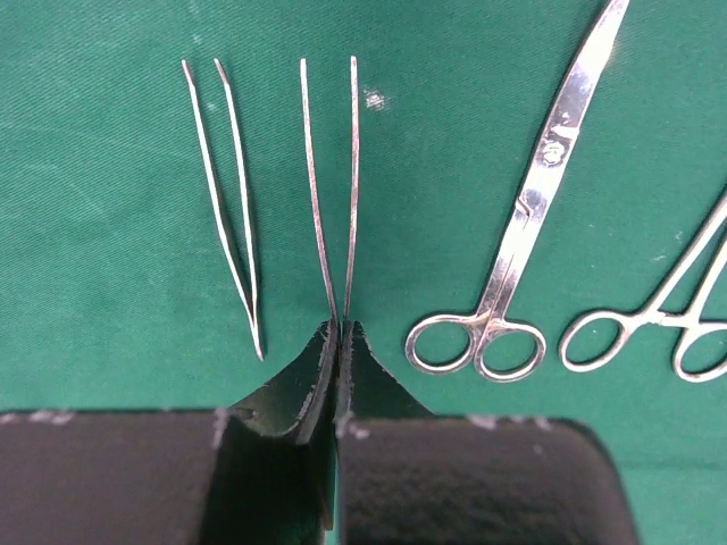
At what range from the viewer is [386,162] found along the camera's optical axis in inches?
5.18

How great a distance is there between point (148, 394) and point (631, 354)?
0.628 ft

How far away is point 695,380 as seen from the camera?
175 mm

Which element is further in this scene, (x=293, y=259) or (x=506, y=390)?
(x=506, y=390)

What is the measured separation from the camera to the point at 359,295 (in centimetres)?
15.5

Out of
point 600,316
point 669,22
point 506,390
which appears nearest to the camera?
point 669,22

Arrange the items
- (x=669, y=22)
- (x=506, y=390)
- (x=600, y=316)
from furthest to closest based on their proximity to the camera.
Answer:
(x=506, y=390), (x=600, y=316), (x=669, y=22)

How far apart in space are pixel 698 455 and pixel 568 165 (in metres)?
0.16

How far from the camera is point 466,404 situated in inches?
7.22

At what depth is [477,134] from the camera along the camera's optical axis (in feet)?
0.42

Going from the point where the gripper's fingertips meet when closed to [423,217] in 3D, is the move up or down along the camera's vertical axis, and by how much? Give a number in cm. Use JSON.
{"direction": "up", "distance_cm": 3.6}

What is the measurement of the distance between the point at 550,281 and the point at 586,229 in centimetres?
2.1

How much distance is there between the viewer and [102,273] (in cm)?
15.1

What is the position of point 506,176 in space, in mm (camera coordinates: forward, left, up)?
(134, -44, 30)

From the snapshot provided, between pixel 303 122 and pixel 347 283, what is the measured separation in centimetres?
5.3

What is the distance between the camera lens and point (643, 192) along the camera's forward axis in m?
0.14

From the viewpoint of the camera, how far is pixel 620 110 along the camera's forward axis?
0.408ft

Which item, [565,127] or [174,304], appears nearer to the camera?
[565,127]

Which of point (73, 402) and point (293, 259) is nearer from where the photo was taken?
point (293, 259)

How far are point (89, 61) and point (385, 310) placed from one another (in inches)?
4.49

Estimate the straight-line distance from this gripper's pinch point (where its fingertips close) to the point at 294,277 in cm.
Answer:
2.5

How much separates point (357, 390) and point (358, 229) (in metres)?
0.07

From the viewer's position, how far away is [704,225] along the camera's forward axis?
0.14 meters

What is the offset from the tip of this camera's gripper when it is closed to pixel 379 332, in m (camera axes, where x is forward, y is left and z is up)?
(0.014, -0.012, -0.003)

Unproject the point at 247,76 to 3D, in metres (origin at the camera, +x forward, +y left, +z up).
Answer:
(0.119, 0.031, 0.054)

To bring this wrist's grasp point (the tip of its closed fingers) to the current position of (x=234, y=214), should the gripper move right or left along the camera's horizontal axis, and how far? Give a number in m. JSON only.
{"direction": "left", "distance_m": 0.035}

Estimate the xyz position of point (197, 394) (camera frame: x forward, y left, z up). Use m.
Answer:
(0.180, 0.066, -0.047)
